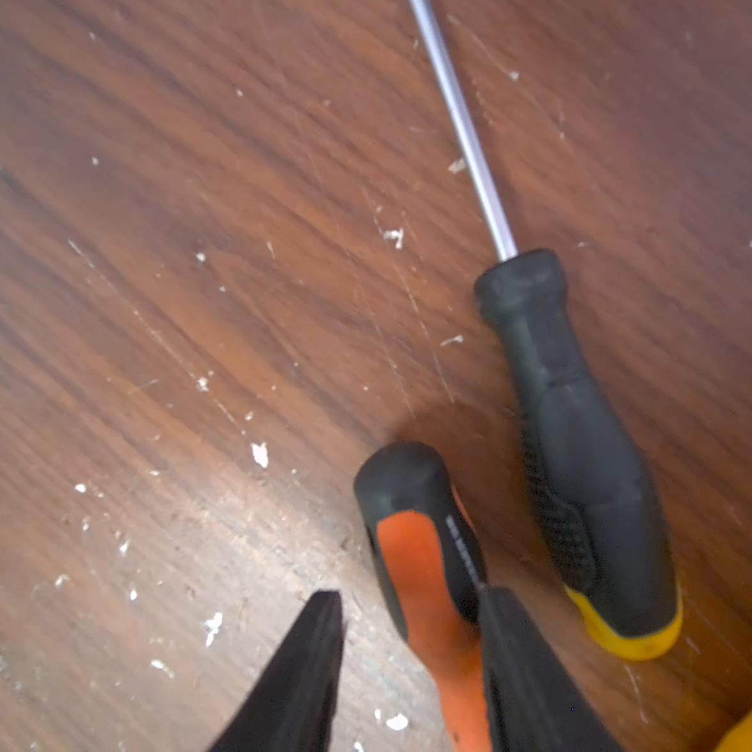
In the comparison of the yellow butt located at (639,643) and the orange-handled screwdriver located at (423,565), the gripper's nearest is the orange-handled screwdriver.
